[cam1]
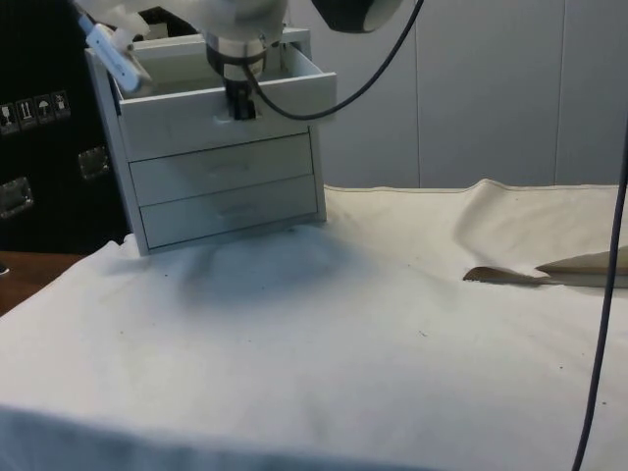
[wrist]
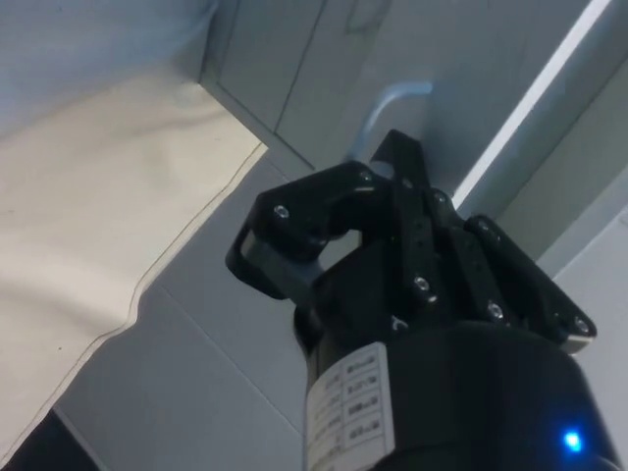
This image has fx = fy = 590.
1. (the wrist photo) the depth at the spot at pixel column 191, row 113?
57.2 cm.
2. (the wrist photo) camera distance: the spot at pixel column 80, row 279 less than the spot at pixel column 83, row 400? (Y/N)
Y.
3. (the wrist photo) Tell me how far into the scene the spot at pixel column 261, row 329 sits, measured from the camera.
136.5 cm.
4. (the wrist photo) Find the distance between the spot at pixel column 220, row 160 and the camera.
67.7 cm.
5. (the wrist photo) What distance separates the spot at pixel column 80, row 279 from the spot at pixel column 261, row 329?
75.6 cm.
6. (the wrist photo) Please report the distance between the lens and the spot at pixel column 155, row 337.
144.3 cm.
